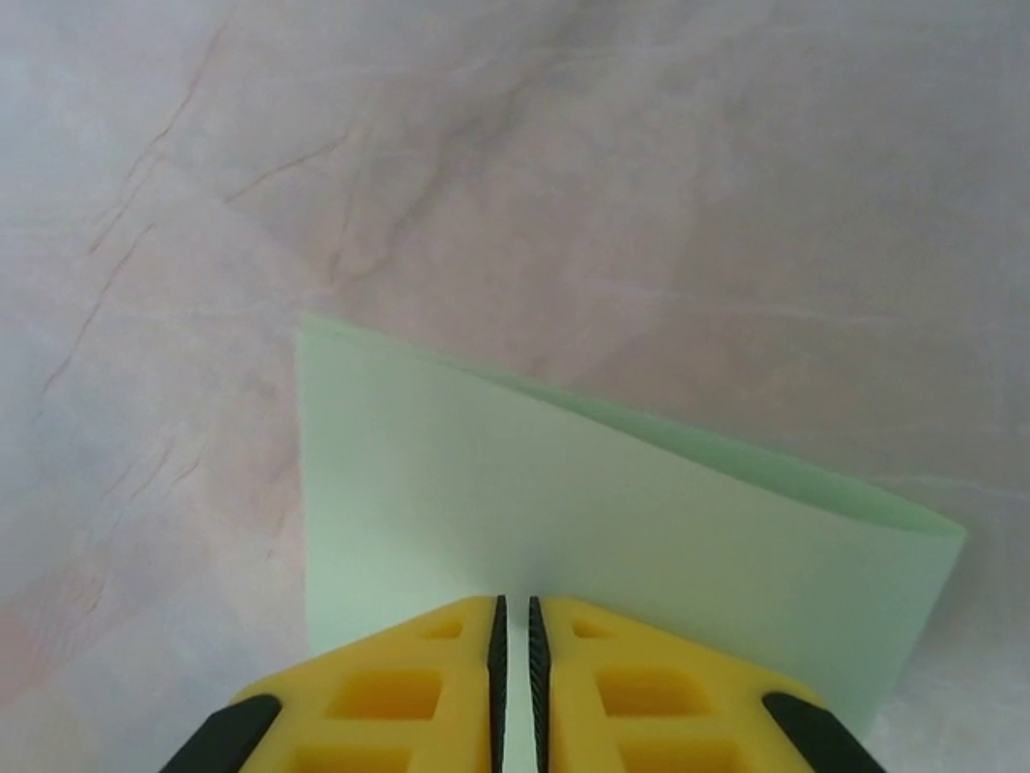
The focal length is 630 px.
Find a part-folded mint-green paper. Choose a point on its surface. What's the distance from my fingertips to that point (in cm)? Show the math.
Where the fingertips would meet: pixel (517, 627), depth ≈ 9.3 cm
Part-folded mint-green paper: pixel (459, 479), depth ≈ 9.4 cm
Ahead = object depth - fingertip depth = 9.4 - 9.3 = 0.1 cm
Right of the fingertips ≈ -0.9 cm
Down from the fingertips ≈ -2.2 cm
Total distance = sqrt(ahead^2 + right^2 + down^2) = sqrt(0.1^2 + (-0.9)^2 + (-2.2)^2) = 2.4 cm
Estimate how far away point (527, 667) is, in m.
0.10
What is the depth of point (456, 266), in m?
0.09
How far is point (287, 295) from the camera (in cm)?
10.2
